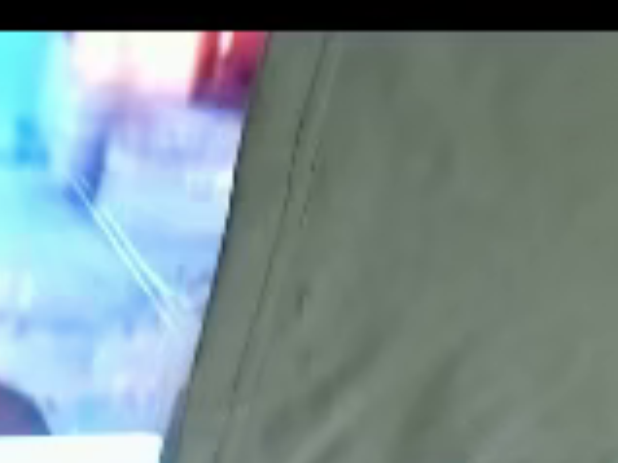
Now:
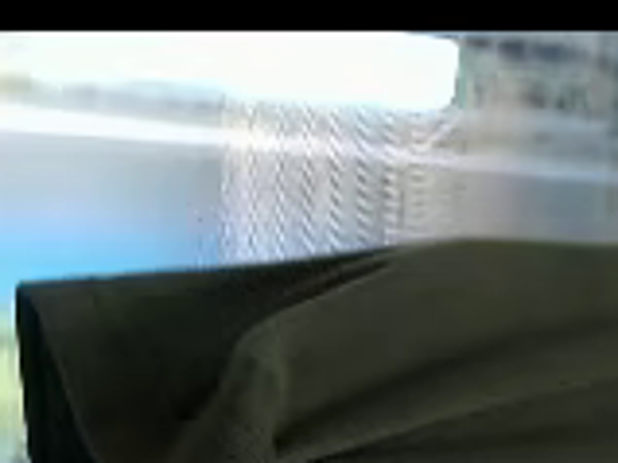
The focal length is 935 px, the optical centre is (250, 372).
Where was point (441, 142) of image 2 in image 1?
out of view
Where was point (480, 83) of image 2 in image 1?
out of view
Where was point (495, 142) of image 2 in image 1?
out of view
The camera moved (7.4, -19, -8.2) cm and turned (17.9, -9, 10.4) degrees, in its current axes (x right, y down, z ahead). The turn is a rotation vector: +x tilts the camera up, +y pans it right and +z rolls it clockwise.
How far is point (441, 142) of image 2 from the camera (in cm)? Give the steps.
Same point in image 1: out of view, so can't triangulate
Depth: about 26.3 cm
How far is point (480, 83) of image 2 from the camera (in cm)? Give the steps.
Same point in image 1: out of view, so can't triangulate
Depth: about 26.3 cm
